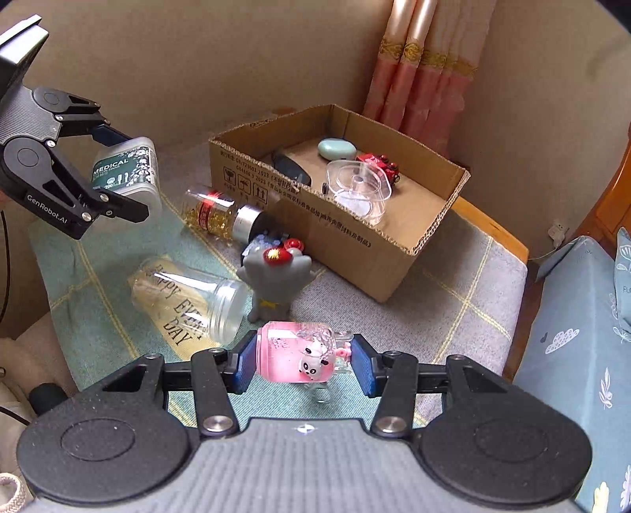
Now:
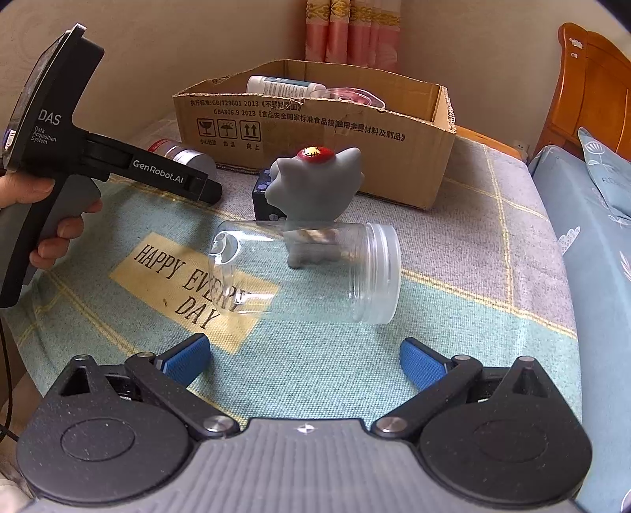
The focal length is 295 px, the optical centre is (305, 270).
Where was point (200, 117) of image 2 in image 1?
[226, 166]
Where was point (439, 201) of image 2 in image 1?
[397, 297]
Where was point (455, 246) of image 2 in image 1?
[387, 342]
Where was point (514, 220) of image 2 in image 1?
[467, 329]
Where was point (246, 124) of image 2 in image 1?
[258, 187]
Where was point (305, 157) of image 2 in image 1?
[266, 258]
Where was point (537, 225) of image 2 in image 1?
[490, 340]
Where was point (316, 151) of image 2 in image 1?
[276, 255]
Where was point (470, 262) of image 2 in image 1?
hidden
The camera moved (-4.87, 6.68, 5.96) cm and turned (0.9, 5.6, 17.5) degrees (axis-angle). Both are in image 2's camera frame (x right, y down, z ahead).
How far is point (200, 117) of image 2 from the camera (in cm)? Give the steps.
Same point in image 1: (226, 166)
Lens distortion: too large to triangulate
Depth by eye: about 23.4 cm
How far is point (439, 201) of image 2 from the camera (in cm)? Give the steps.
Same point in image 1: (397, 297)
Lens distortion: too large to triangulate
Depth by eye: about 24.5 cm
